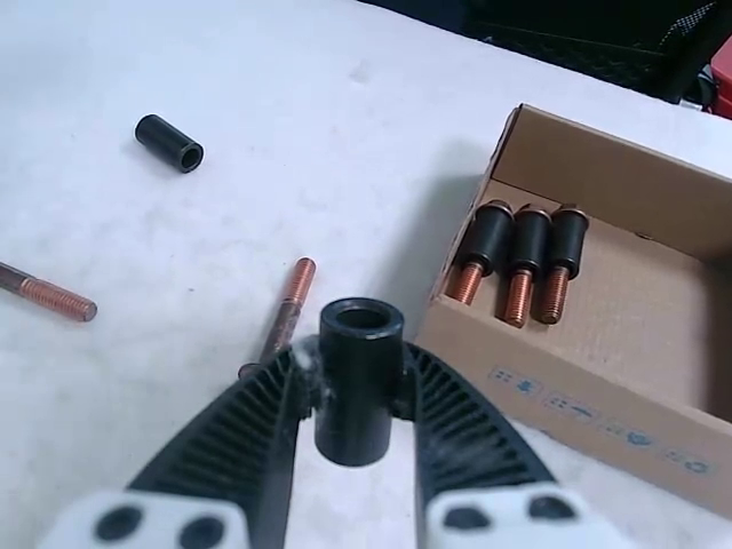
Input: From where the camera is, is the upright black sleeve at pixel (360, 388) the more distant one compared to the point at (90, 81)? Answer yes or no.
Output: no
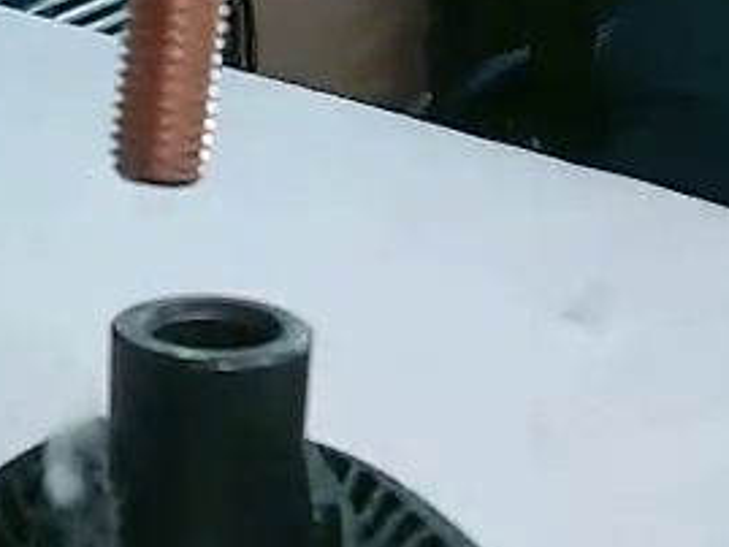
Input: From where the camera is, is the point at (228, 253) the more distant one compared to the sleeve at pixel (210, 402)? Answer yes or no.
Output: yes
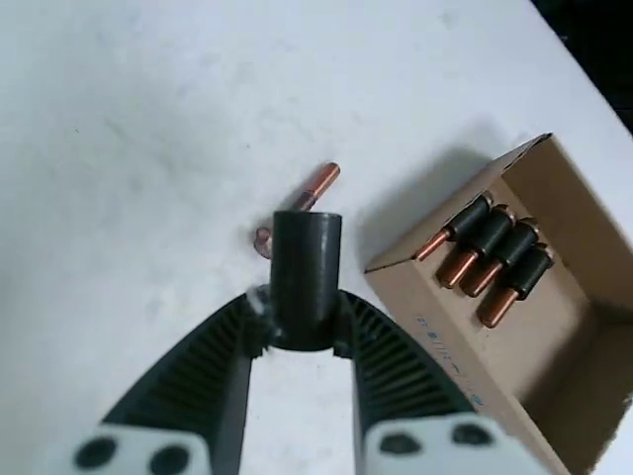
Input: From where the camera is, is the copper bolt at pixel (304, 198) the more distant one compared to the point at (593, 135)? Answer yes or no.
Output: no
